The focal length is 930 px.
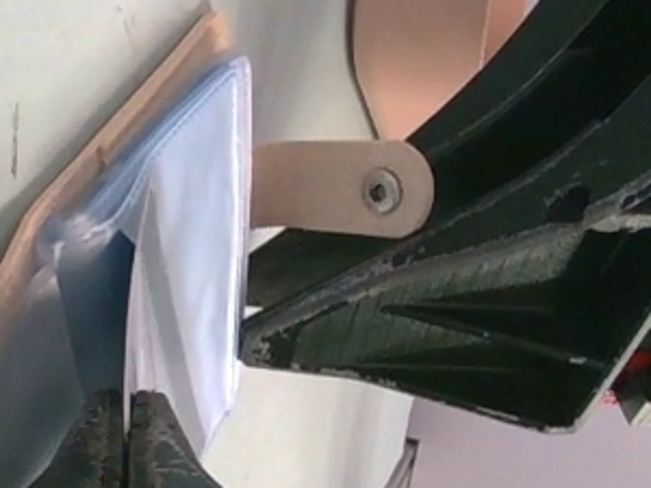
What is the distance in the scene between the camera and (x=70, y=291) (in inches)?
5.74

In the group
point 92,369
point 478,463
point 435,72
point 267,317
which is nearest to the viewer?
point 92,369

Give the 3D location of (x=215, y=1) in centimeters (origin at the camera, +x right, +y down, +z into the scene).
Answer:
(-2.4, -5.1, 19.9)

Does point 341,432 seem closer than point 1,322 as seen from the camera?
No

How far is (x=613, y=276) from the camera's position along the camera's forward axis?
0.711ft

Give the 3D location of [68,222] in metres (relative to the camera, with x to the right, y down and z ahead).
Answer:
(-0.041, -0.004, 0.145)

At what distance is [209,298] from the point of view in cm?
19.7

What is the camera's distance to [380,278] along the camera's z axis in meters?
0.21

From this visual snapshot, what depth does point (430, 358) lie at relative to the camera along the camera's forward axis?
9.11 inches

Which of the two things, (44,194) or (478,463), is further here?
(478,463)

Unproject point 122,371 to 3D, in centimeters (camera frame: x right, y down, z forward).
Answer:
(-3.7, 2.3, 16.5)

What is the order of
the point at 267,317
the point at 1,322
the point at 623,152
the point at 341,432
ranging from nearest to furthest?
the point at 1,322 < the point at 623,152 < the point at 267,317 < the point at 341,432

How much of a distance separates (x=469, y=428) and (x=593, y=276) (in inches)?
24.75

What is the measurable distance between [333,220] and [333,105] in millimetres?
107

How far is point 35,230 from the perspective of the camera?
13.7cm

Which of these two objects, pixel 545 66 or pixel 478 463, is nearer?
pixel 545 66

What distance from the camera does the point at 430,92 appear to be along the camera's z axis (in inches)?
12.48

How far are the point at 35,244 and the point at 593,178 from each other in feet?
0.37

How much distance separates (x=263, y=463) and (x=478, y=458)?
54.2cm

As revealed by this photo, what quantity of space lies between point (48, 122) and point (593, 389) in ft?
0.47

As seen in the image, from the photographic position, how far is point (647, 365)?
0.23 metres

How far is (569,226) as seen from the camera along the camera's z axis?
0.20 metres

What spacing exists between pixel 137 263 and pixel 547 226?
0.08 m
